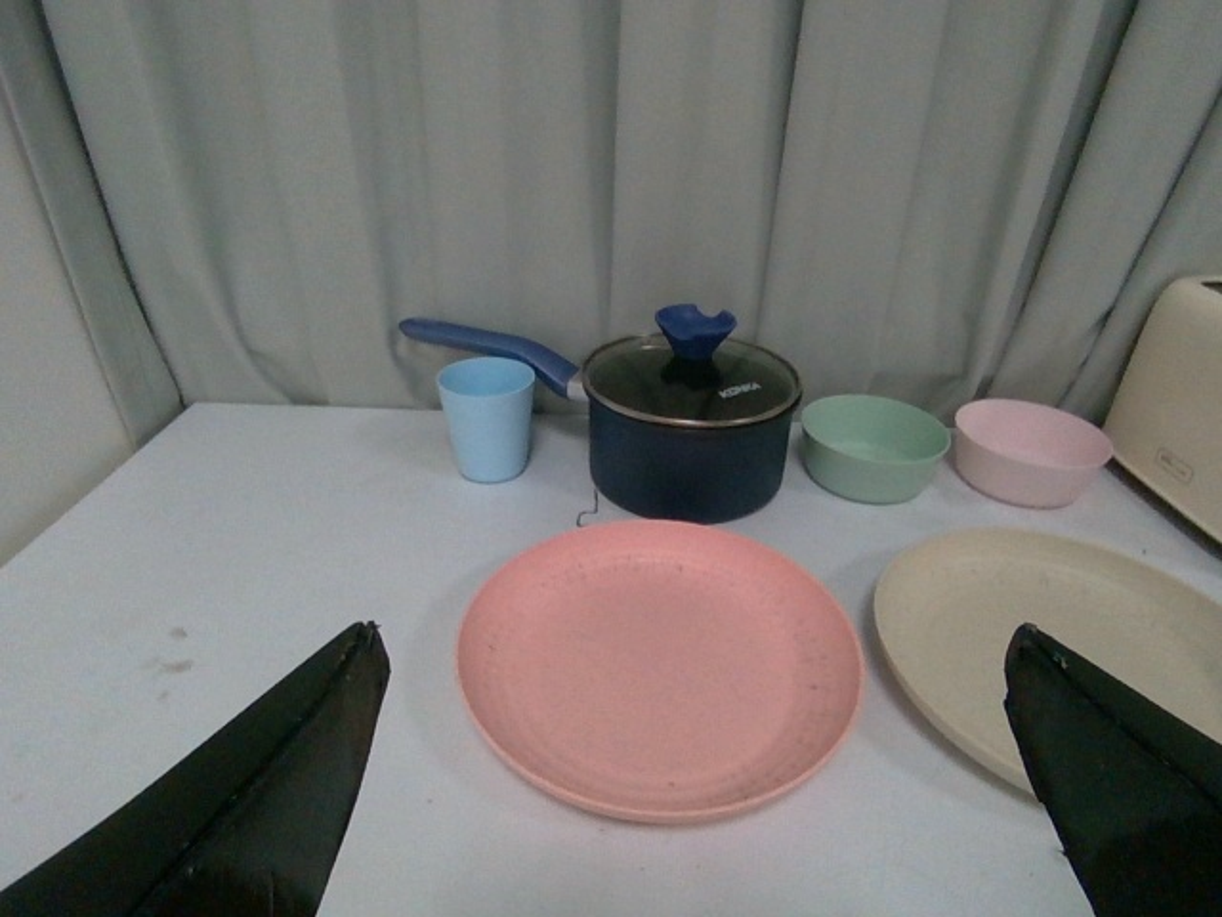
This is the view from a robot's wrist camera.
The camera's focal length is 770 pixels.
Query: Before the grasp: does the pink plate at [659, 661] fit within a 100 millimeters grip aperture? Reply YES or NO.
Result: NO
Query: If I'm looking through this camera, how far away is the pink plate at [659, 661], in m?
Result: About 0.450 meters.
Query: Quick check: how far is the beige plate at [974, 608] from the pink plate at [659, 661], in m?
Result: ~0.213 meters
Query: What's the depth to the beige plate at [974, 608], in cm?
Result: That's 49.3 centimeters.
